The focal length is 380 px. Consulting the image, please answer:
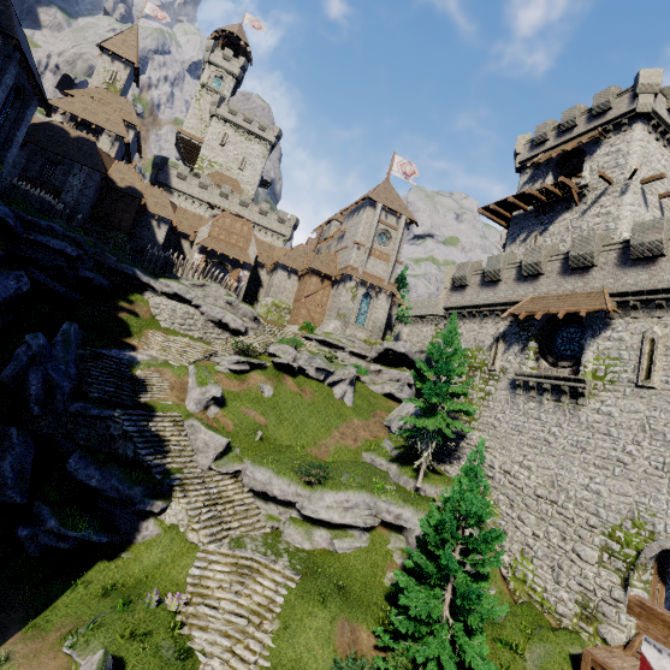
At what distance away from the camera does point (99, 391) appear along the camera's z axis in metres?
20.4

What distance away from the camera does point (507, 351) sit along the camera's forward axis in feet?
78.2

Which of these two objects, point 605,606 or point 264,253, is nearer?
point 605,606

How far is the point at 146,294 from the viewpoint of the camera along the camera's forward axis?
30.4 meters

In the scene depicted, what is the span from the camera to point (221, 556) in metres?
16.4

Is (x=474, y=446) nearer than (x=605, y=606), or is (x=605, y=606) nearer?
(x=605, y=606)

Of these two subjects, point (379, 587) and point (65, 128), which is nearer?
point (379, 587)

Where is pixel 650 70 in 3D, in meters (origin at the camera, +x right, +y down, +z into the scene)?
(21.83, -18.36, 25.48)

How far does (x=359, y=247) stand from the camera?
41.6 m

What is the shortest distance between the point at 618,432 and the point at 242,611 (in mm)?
17189

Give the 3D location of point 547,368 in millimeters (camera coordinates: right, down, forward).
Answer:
(11868, 1830, 21453)

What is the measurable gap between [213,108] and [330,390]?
52601 millimetres

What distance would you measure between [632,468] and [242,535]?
17256 mm

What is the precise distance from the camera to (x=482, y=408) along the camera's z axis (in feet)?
79.7

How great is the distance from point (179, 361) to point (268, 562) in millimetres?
14746

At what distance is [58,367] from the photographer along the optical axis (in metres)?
19.8

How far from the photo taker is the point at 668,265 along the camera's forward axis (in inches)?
663

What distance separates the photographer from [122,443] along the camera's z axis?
60.9 ft

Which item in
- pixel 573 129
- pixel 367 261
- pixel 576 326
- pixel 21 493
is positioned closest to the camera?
pixel 21 493

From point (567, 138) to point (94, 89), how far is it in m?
46.1

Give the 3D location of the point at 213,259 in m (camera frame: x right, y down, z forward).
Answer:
(-12.96, -8.17, 40.83)

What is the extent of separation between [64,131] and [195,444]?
2874 cm

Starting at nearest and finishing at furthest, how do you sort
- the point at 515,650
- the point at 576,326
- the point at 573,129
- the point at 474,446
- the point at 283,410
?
1. the point at 515,650
2. the point at 576,326
3. the point at 474,446
4. the point at 283,410
5. the point at 573,129
